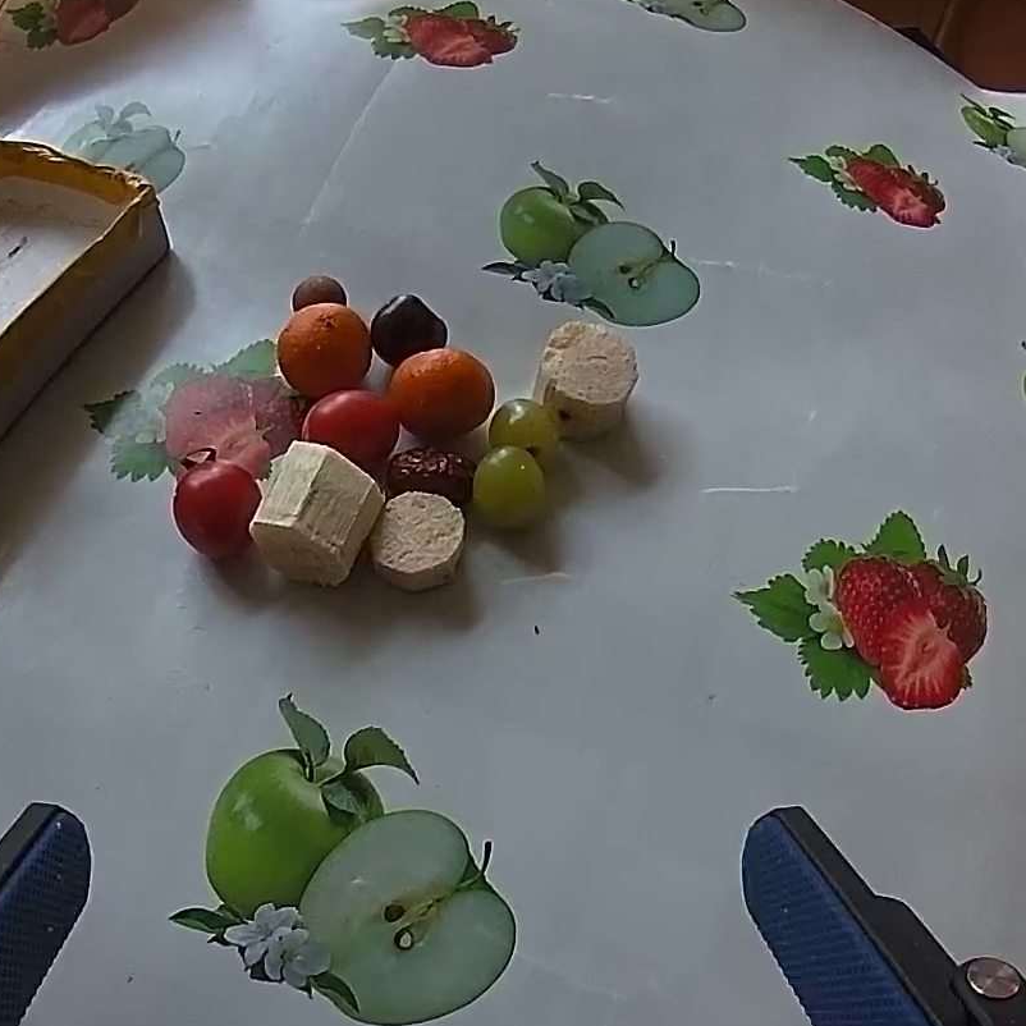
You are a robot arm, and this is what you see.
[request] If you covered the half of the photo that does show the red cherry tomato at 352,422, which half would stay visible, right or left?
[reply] right
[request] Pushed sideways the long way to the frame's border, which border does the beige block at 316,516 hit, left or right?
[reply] right
